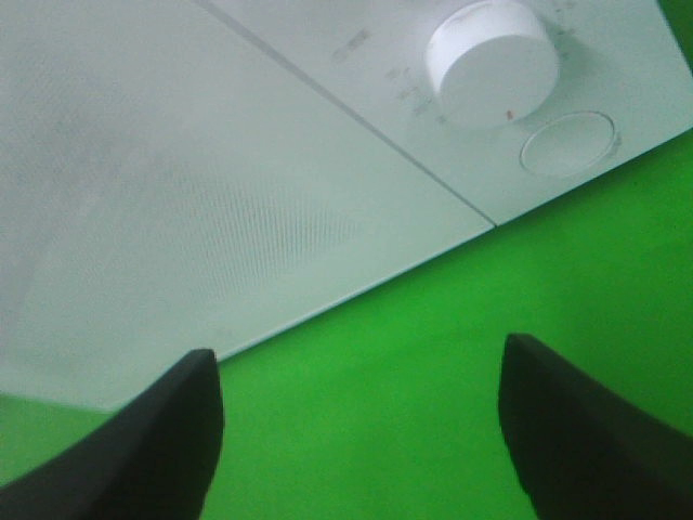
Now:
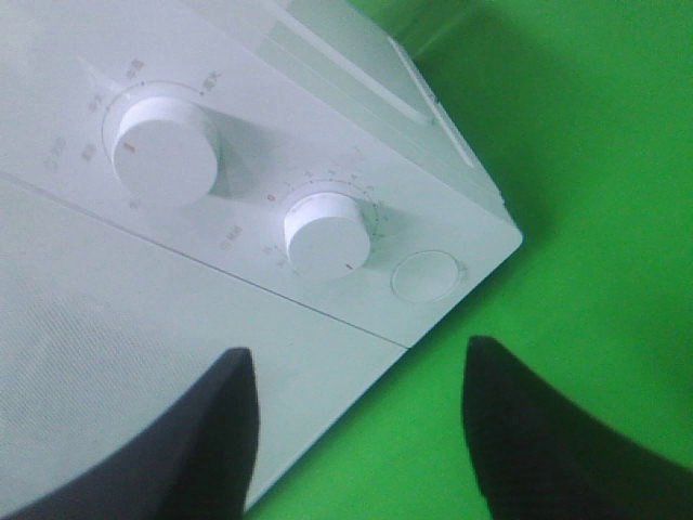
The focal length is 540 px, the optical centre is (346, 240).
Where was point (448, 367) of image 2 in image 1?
[536, 254]
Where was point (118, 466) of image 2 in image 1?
on the gripper
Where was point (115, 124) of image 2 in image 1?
out of view
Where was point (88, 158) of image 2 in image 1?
out of view
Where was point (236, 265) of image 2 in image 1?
[344, 85]
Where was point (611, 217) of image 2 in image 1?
out of view
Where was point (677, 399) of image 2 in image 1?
out of view
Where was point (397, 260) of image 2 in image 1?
[548, 118]
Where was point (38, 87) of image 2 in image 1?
out of view
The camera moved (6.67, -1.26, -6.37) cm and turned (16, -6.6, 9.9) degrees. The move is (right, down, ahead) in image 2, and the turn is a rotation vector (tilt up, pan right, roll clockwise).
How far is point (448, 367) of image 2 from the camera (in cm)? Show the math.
Same point in image 1: (536, 254)
Lens distortion: small
With the camera's turn undone = (536, 254) rotated by (-16, 6.6, -9.9) degrees = (632, 372)
Disparity in x = 632 − 448 = 184 px
Pixels from centre = 632 − 346 = 286 px
Depth = (focal length × move right − pixels from centre × move ahead) / disparity = (540 × 6.67 − 286 × (-6.37)) / 184 = (3601.8 − (-1821.82)) / 184 = 5423.62 / 184 = 29.5 cm
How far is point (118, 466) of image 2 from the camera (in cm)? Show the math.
Same point in image 1: it moves with the camera, so can't triangulate
Estimated depth ≈ 7.2 cm
